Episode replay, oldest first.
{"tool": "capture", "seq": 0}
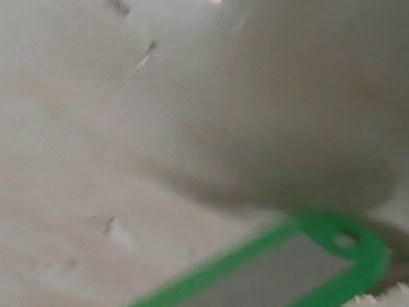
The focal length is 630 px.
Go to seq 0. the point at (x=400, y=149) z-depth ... 96 mm.
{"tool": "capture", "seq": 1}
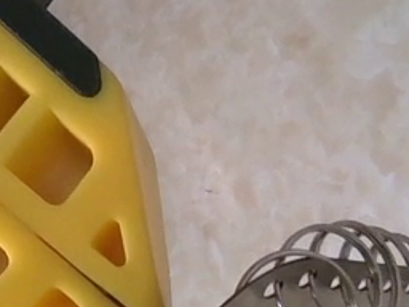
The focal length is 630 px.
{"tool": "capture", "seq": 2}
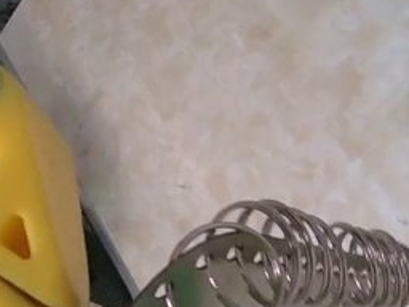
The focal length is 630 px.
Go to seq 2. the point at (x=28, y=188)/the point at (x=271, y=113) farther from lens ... The point at (x=271, y=113).
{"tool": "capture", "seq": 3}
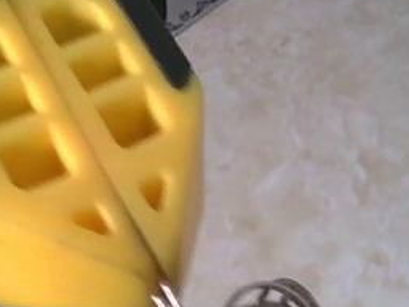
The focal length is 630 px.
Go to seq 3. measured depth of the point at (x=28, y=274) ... 107 mm.
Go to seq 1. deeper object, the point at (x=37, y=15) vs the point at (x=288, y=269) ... The point at (x=288, y=269).
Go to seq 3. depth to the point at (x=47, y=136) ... 108 mm.
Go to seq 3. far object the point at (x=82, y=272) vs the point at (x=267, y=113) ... The point at (x=267, y=113).
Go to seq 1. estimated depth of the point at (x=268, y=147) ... 436 mm.
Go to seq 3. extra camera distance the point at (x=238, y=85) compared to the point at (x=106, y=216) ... 562 mm.
